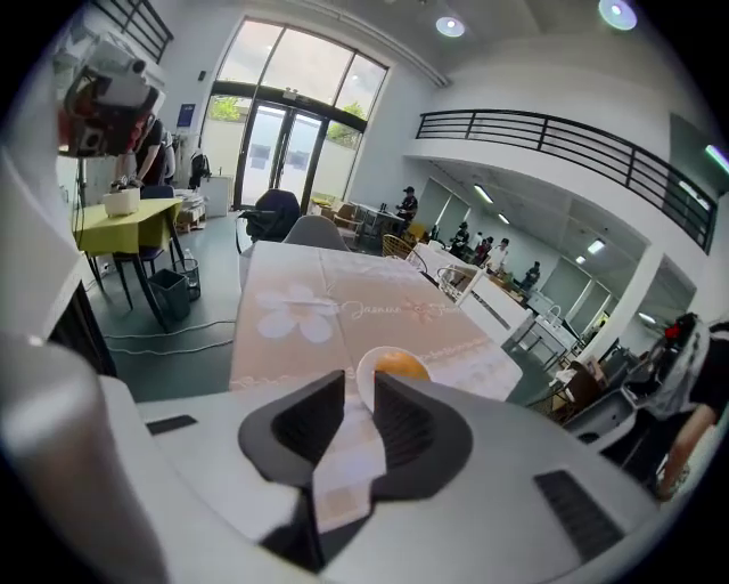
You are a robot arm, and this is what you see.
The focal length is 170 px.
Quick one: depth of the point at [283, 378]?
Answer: Somewhere near 21.7 centimetres.
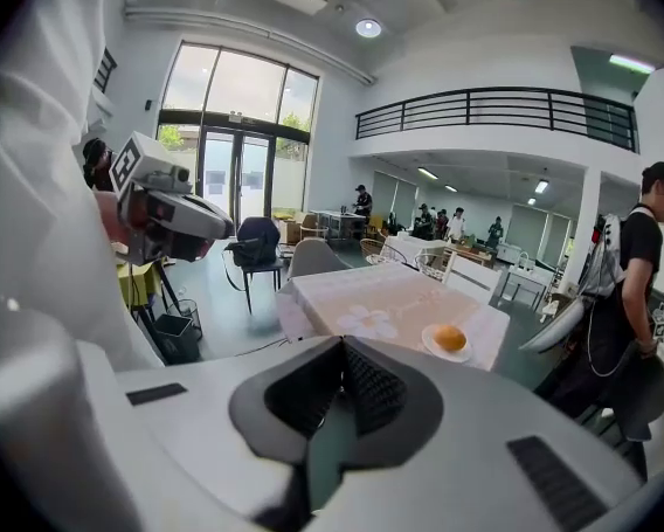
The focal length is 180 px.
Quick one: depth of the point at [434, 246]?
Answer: Somewhere near 219.2 centimetres.
